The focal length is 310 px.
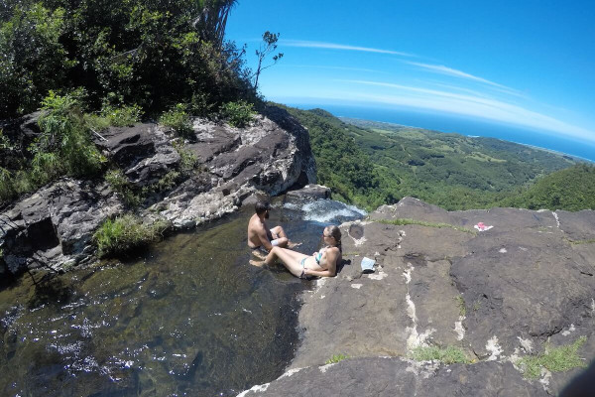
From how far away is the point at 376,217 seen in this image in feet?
32.7

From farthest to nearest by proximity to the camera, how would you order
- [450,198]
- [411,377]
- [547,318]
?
[450,198], [547,318], [411,377]

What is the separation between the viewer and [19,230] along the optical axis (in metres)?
8.10

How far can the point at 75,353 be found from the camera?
5.40 m

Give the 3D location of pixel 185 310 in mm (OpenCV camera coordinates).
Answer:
(-2344, 2344, 6523)

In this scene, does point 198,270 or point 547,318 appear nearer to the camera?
point 547,318

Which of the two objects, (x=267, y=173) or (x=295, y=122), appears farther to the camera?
(x=295, y=122)

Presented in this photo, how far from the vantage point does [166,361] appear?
530 centimetres

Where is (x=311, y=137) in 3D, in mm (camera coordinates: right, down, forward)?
(2356, -9993, 50875)

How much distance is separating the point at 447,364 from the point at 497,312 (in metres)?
1.90

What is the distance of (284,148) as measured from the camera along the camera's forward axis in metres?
16.0

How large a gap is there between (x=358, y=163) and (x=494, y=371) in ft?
153

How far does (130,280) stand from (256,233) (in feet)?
10.7

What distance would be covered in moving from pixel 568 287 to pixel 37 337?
9.60 m

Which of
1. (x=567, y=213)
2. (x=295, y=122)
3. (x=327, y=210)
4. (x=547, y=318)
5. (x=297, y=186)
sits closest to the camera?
(x=547, y=318)

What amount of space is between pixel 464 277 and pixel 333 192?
22172mm

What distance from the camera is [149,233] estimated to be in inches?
354

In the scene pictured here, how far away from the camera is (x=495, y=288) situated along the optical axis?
226 inches

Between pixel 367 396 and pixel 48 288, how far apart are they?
7.46 metres

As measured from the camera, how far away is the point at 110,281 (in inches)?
291

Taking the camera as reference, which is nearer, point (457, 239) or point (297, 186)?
point (457, 239)

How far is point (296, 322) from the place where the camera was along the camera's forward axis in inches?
250

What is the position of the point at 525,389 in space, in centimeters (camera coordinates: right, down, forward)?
(269, 226, 367)
